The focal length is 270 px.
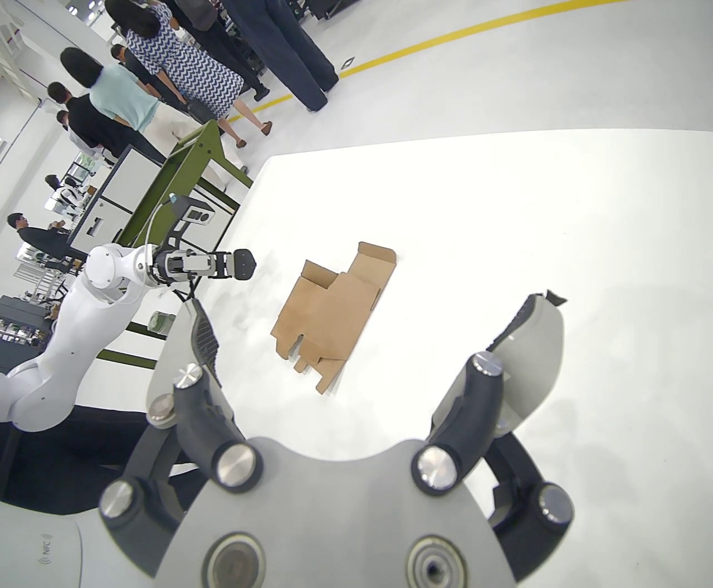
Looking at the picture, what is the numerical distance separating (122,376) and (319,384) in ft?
8.921

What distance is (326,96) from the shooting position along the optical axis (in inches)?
89.38

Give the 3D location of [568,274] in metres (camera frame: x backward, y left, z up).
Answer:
(-0.266, -0.233, 0.011)

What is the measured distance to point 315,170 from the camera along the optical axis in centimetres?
63.0

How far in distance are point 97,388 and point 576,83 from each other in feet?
13.338

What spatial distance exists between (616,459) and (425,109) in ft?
5.556

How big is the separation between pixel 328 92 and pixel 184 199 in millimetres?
2399

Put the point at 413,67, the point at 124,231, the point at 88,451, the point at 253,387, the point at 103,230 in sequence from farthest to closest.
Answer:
the point at 413,67 > the point at 103,230 > the point at 124,231 > the point at 88,451 > the point at 253,387

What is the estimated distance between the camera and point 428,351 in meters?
0.327

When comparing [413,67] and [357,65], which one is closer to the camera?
[413,67]

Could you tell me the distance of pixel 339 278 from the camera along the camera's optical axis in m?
0.430

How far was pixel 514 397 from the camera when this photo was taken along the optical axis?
0.075m

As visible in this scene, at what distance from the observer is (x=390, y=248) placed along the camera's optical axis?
0.419m

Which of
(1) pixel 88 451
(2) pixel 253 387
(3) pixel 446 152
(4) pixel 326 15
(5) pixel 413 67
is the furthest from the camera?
(4) pixel 326 15

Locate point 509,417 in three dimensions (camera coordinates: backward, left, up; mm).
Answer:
(-75, -48, -38)

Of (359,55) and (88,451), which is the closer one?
(88,451)

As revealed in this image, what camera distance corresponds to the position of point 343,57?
7.888 ft

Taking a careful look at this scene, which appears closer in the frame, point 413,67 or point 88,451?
point 88,451

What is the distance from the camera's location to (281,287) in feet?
1.795

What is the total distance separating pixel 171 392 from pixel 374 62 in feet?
8.745

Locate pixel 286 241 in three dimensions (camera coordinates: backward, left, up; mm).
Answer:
(-596, 133, 97)

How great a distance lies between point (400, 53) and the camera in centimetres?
184.2

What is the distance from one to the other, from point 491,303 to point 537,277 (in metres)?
0.056
